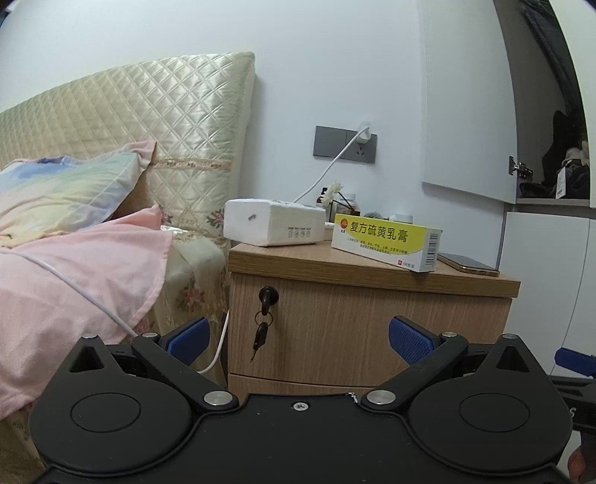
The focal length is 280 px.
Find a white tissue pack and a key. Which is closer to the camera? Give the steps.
White tissue pack: at (274, 227), depth ≈ 34.0 cm
Key: at (267, 298), depth ≈ 28.3 cm
Depths: 28.3 < 34.0
Closer: key
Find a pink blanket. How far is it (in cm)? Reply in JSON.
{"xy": [93, 267], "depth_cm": 22.8}
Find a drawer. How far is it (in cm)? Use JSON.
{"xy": [358, 324], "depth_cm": 31.9}
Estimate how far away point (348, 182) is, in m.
0.725
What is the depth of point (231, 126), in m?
0.606
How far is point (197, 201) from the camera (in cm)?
60.2
